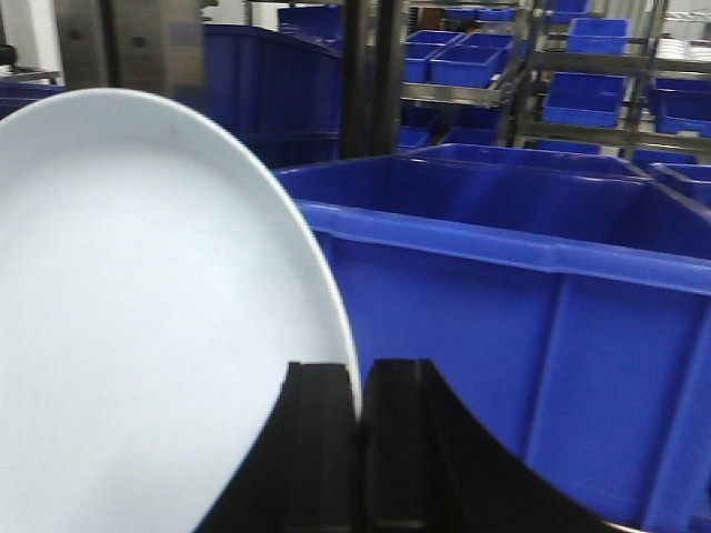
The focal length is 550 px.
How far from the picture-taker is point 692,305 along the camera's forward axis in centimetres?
27.7

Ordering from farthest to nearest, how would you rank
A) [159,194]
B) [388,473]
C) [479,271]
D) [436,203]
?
[436,203], [479,271], [159,194], [388,473]

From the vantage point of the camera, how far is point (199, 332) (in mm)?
139

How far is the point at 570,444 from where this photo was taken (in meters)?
0.322

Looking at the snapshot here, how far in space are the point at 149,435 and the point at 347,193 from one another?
563mm

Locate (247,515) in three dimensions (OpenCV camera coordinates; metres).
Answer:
(-0.014, 0.034, 0.070)

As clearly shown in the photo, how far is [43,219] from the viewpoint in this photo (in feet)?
0.479

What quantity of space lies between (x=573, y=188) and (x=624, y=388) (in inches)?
18.71

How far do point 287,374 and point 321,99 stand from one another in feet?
3.177

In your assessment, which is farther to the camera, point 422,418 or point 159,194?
point 159,194

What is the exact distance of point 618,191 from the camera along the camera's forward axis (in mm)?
681

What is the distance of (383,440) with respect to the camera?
0.088 meters

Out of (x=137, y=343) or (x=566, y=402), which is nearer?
(x=137, y=343)

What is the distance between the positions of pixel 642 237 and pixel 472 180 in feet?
0.860

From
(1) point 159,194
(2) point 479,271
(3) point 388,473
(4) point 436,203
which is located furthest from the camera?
(4) point 436,203

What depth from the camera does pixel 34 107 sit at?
0.518 ft

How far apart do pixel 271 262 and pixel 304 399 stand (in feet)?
0.151

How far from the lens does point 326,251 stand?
13.28 inches

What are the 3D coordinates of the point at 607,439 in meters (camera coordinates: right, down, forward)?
(0.143, 0.108, 0.314)

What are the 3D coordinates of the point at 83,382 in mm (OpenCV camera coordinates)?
(-75, 37, 154)

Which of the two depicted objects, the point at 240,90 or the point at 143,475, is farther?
the point at 240,90

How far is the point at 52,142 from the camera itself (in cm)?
14.8

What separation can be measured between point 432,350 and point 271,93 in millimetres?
655
